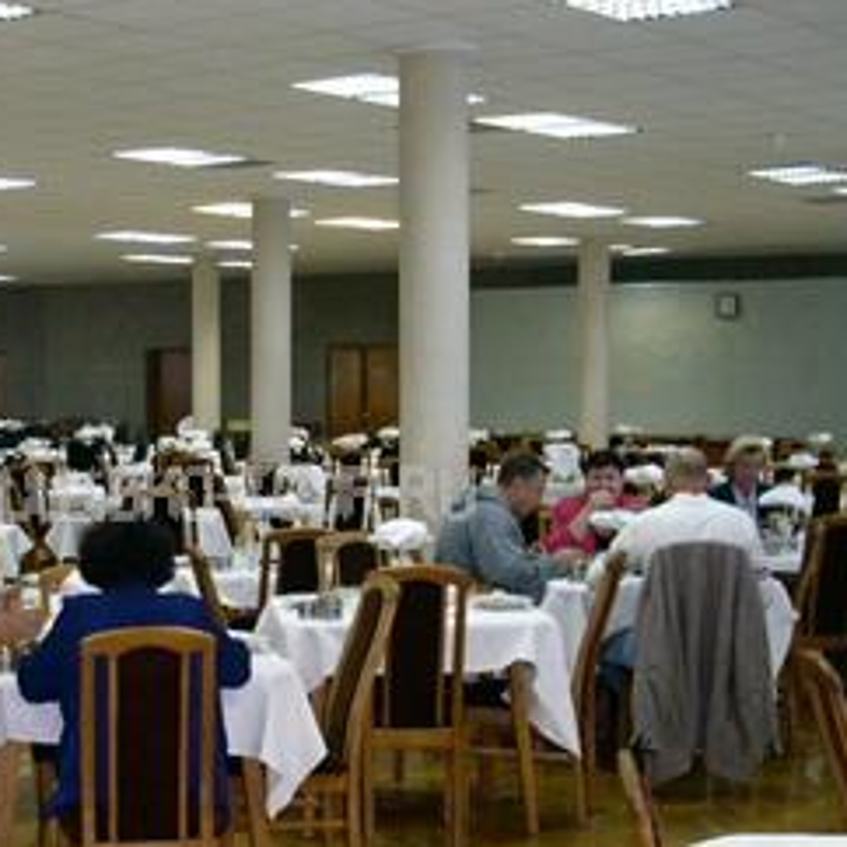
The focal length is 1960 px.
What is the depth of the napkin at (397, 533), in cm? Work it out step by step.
Opposite edges: (371, 535), (431, 535)
True size ≈ 23.5 cm
Size in pixels = 431 - 371 = 60 px
Depth = focal length · true size / size in pixels = 1960 · 23.5 / 60 = 767.7 cm
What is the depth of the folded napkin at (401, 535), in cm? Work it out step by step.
Opposite edges: (371, 535), (431, 535)
True size ≈ 23.5 cm
Size in pixels = 431 - 371 = 60 px
Depth = focal length · true size / size in pixels = 1960 · 23.5 / 60 = 767.7 cm
